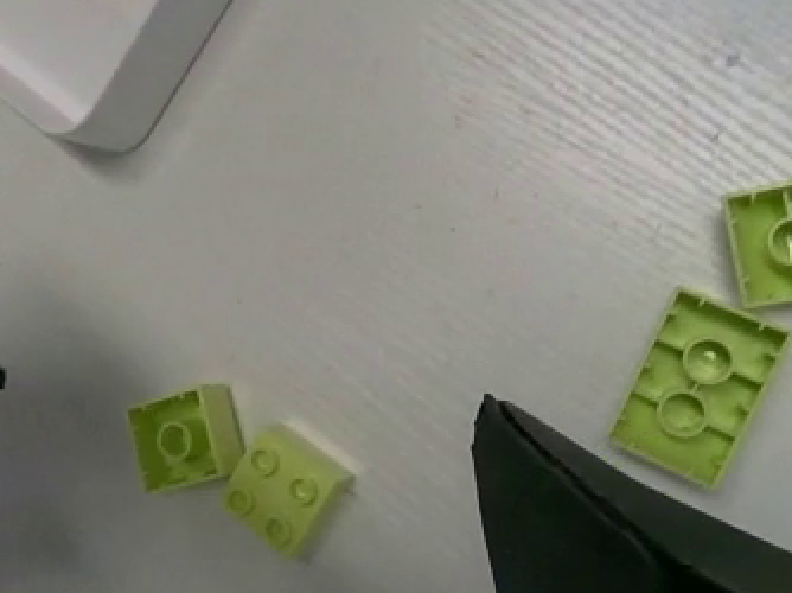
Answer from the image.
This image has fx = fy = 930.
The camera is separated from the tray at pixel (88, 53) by 36.0 cm.
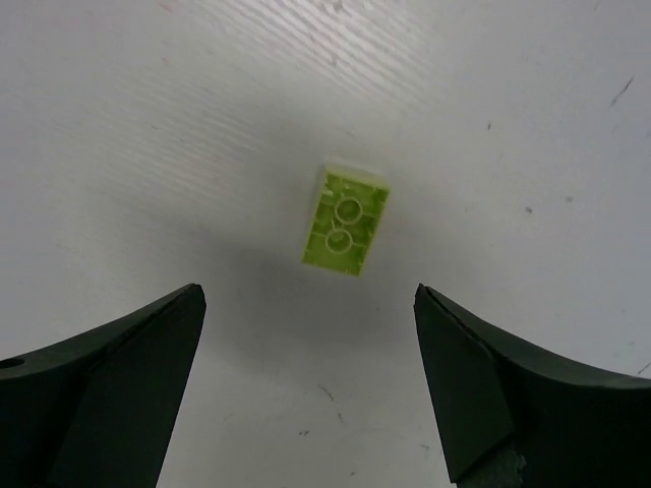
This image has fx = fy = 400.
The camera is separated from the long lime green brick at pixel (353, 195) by 19.5 cm.
